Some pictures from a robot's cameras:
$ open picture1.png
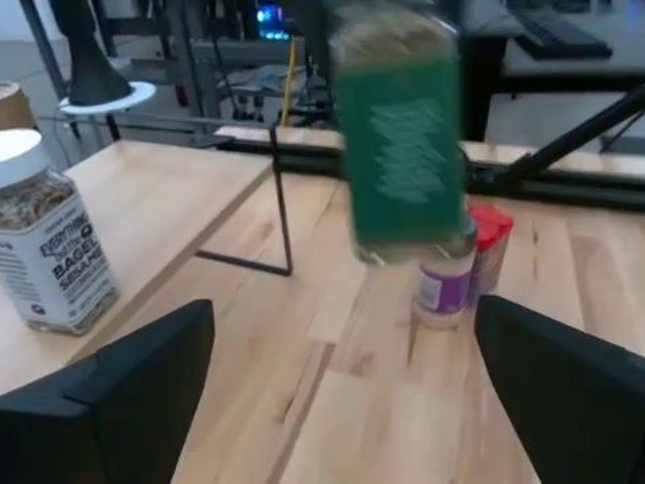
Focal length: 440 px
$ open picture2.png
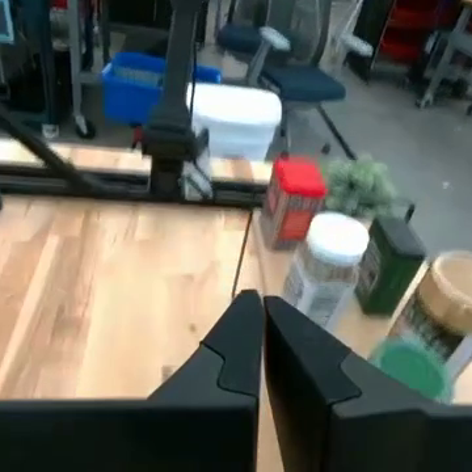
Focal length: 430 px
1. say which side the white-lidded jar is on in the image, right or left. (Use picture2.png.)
right
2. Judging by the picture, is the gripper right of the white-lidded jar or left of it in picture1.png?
right
